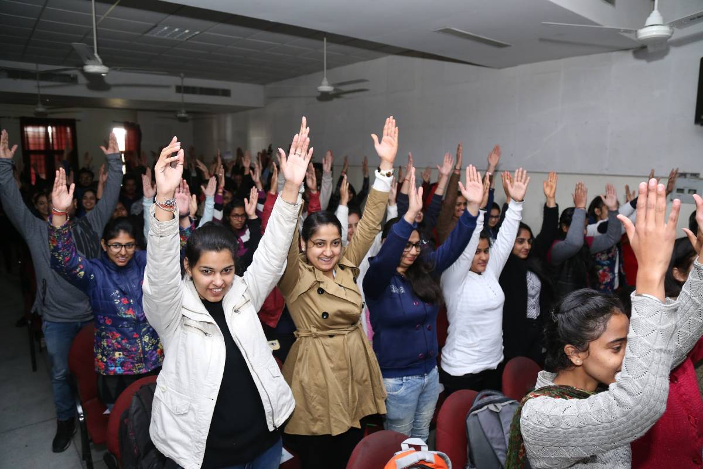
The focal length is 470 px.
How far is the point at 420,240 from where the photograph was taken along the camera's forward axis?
97.0 inches

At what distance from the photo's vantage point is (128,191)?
20.4 feet

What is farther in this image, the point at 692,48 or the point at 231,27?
the point at 231,27

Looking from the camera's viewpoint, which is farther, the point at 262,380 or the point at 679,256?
the point at 679,256

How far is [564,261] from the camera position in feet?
11.6

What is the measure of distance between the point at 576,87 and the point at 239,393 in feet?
17.0

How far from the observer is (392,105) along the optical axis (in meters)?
7.73

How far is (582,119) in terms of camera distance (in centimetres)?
528

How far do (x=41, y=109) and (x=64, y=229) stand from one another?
24.7 feet

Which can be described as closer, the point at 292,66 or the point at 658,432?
the point at 658,432

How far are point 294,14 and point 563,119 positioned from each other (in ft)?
11.0

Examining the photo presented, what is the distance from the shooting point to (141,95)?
369 inches

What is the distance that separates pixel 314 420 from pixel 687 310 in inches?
56.0

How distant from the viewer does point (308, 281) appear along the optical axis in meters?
2.03

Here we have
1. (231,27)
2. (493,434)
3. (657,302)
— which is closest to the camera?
(657,302)

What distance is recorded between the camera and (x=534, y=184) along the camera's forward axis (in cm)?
584

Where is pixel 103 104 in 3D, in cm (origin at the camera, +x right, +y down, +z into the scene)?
(-553, -290, 1045)

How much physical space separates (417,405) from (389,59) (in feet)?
21.4

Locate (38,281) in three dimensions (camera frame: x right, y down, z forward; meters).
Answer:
(-2.02, 0.30, 3.03)

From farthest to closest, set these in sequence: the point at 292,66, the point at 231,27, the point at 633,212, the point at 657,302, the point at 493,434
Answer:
the point at 292,66, the point at 231,27, the point at 633,212, the point at 493,434, the point at 657,302

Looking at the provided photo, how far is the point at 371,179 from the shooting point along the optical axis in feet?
27.1

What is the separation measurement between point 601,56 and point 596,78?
0.73 ft

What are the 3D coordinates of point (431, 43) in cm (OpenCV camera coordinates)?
(82, -196, 480)
